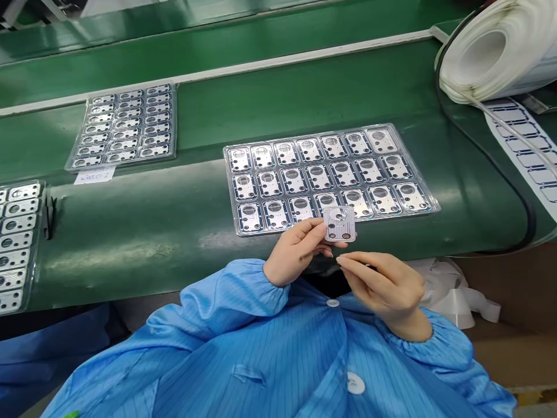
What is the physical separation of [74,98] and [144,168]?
1.198ft

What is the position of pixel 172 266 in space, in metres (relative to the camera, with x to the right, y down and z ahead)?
(-0.176, 0.126, 0.290)

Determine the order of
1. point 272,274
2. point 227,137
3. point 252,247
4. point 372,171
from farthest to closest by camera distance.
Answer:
point 227,137 > point 372,171 > point 252,247 > point 272,274

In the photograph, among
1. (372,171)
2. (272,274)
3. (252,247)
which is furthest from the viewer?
(372,171)

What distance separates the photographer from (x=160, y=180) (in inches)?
13.43

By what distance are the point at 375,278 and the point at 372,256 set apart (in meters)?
0.033

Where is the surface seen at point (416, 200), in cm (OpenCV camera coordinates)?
(21.9, -1.8, 31.7)

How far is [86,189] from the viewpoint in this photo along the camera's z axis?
336 millimetres

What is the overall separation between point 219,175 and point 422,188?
0.352m

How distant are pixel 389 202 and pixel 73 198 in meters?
0.585

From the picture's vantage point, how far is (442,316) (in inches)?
10.77

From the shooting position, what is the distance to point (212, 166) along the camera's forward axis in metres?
0.354

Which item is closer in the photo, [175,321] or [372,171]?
[175,321]

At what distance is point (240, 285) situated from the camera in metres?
0.228

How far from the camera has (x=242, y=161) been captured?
34.4cm

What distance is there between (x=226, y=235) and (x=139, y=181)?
0.232m

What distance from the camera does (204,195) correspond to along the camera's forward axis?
1.076 feet

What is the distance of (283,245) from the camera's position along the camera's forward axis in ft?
0.797

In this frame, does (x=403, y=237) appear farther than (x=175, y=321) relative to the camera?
Yes

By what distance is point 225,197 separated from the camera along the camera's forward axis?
32.9cm

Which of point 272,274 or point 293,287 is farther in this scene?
point 293,287

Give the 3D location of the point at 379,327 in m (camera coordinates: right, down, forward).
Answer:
(0.138, 0.218, 0.267)

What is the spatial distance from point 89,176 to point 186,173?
0.208 metres
